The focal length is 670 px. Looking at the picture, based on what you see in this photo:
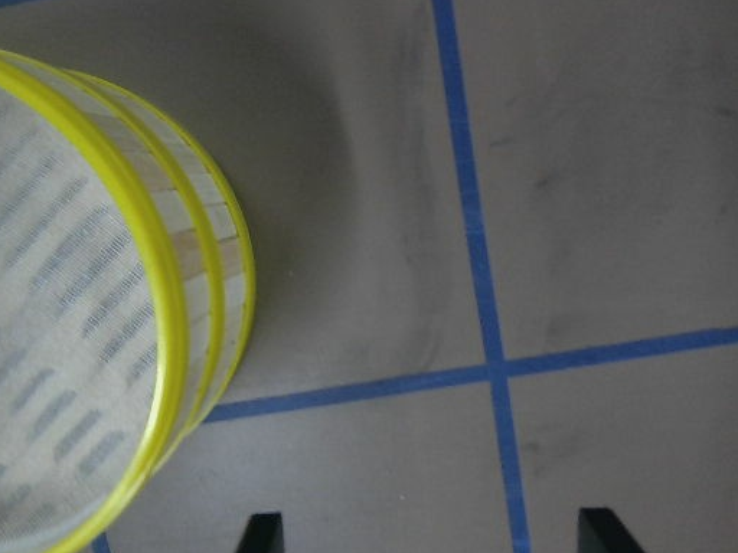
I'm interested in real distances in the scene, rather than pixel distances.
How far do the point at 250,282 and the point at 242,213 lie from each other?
3.8 centimetres

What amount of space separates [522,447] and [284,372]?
0.450 feet

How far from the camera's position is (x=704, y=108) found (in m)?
0.33

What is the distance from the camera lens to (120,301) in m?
0.28

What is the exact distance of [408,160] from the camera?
0.34 meters

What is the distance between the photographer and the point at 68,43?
347 mm

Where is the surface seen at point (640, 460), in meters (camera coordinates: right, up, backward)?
(0.149, -0.101, -0.359)

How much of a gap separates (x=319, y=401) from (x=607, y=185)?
191 mm

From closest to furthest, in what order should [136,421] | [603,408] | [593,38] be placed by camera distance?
[136,421] → [593,38] → [603,408]

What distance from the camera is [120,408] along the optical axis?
282mm

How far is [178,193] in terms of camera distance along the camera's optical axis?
276 millimetres

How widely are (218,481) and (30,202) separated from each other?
19.1 cm

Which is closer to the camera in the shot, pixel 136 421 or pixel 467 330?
pixel 136 421

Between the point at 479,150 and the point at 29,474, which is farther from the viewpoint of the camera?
the point at 479,150

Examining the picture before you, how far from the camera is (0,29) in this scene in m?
0.35

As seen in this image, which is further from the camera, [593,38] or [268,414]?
[268,414]

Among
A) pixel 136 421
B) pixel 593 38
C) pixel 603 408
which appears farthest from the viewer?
pixel 603 408

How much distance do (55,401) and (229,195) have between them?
0.417 ft

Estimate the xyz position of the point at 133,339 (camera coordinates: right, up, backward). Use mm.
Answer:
(-97, -26, -277)

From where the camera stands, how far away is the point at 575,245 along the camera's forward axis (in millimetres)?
343

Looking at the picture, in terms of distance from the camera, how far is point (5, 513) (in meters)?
0.29

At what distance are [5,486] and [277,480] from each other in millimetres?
139

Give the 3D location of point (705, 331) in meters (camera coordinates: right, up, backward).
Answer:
(0.177, -0.029, -0.345)
